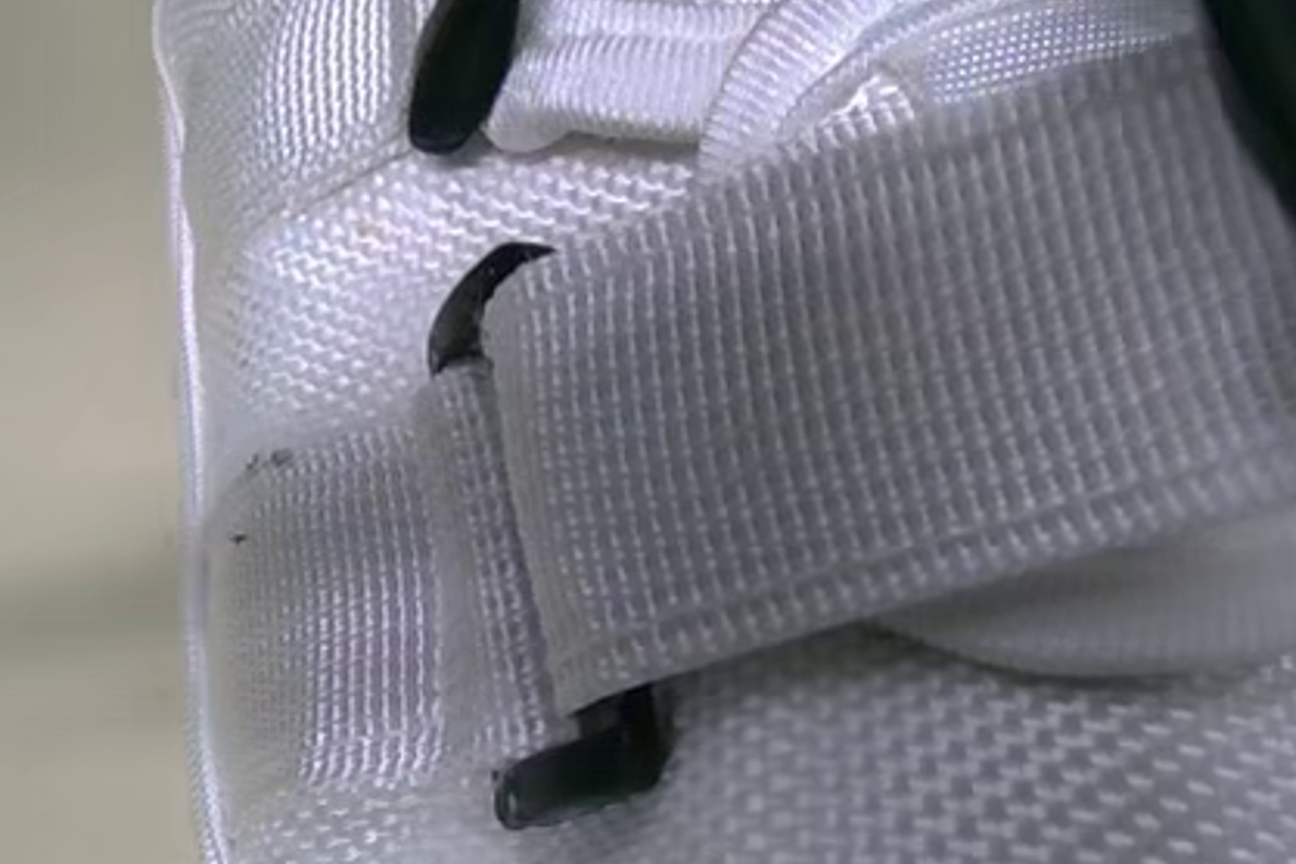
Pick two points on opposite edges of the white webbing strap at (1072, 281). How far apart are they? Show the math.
True size ~ 2.5 cm
Opposite edges: (1022, 90), (1141, 538)
Apparent size = sqrt((1141 - 1022)**2 + (538 - 90)**2) = 464 px
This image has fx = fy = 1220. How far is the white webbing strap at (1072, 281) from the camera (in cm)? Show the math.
Distance = focal length * true size / apparent size = 1220 * 2.5 / 464 = 6.6 cm
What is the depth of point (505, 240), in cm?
8.0
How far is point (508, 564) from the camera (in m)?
0.074
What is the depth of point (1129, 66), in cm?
6.5
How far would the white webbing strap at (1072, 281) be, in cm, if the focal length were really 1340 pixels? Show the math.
Distance = focal length * true size / apparent size = 1340 * 2.5 / 464 = 7.2 cm
